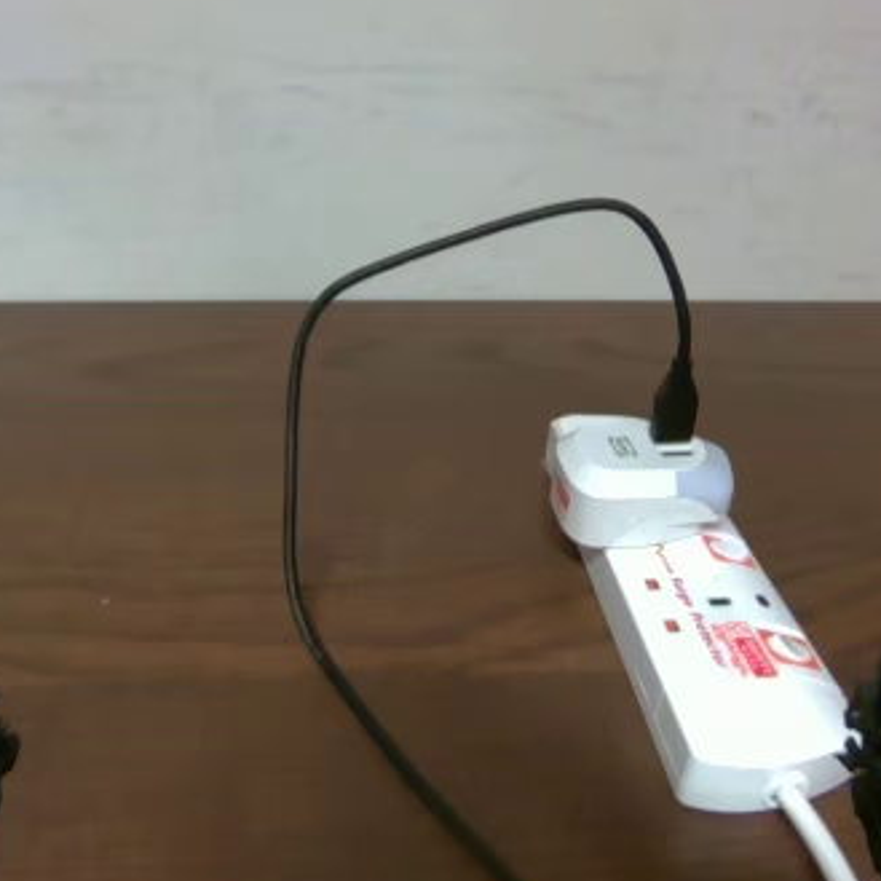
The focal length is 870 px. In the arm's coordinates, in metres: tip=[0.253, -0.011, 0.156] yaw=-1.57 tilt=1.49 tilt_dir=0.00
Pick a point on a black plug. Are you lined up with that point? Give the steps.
Black plug: at (673, 400)
Going straight down, the gripper lands: below the picture
Error right in the picture ~ 0.108 m
Error up in the picture ~ 0.243 m
Picture right, in the arm's axes = (cos(yaw), sin(yaw)) = (cos(-1.57), sin(-1.57)) = (0.001, -1.000)
Picture up, in the arm's axes = (-sin(yaw), cos(yaw)) = (1.000, 0.001)
Move = error right * picture right + error up * picture up = 0.108 * (0.001, -1.000) + 0.243 * (1.000, 0.001) = (0.243, -0.108) m
Goal = tip + move = (0.253, -0.011) + (0.243, -0.108) = (0.496, -0.119) m
Distance to move = sqrt(0.243**2 + (-0.108)**2) = 0.266 m
Lined up (within 0.02 m)? 0.266 >= 0.02, so no
